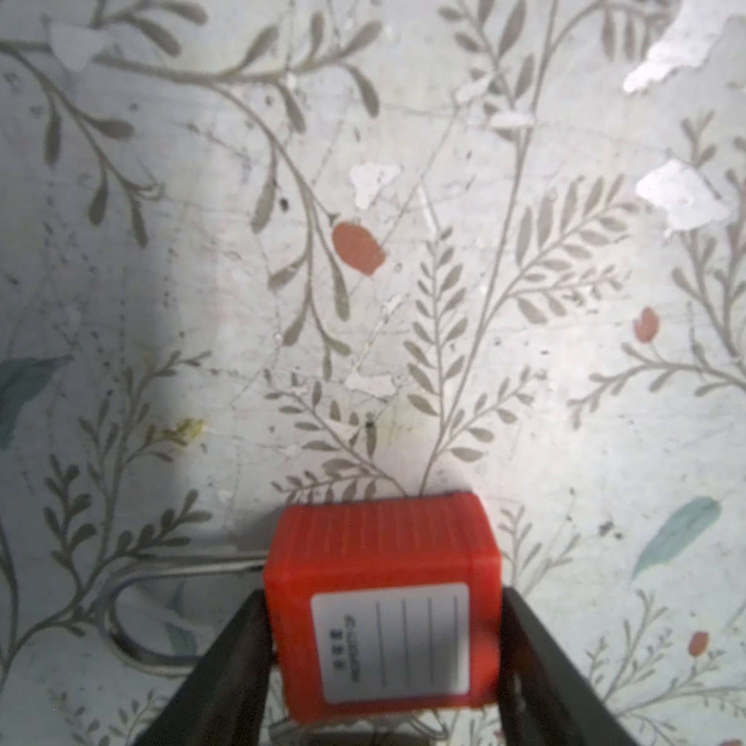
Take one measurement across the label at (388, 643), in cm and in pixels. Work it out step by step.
Actual size ~ 3.0 cm
Opposite edges: (317, 649), (469, 637)
Apparent size = sqrt((469 - 317)**2 + (649 - 637)**2) = 152 px
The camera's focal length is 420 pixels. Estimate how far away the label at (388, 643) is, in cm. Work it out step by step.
Distance from the camera = focal length * actual size / apparent size = 420 * 3.0 / 152 = 8.3 cm
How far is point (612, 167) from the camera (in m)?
0.077
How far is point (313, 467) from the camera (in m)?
0.094
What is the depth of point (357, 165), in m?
0.076
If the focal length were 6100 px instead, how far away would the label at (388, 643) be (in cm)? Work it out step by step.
Distance from the camera = focal length * actual size / apparent size = 6100 * 3.0 / 152 = 120.4 cm
